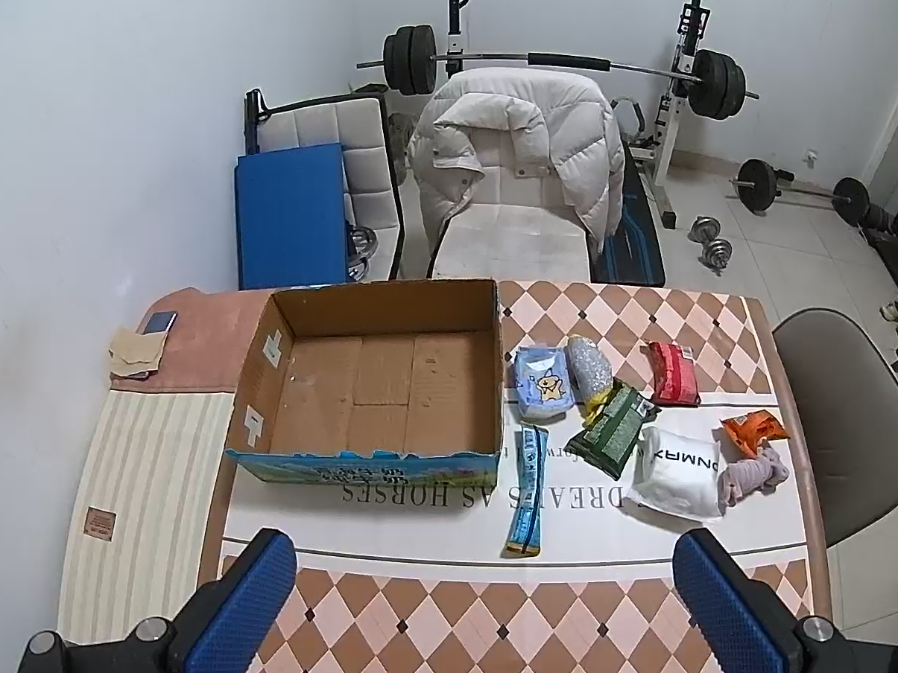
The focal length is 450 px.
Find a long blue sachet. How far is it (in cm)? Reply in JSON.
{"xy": [527, 490], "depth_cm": 54.1}
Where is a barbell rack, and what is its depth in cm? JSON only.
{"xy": [569, 62], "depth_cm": 144.4}
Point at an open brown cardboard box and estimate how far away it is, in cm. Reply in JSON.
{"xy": [368, 383], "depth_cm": 63.8}
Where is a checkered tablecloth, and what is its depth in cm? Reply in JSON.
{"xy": [481, 652], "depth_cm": 46.4}
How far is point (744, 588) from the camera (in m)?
0.08
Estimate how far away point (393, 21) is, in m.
1.52
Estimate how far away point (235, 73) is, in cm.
84.4
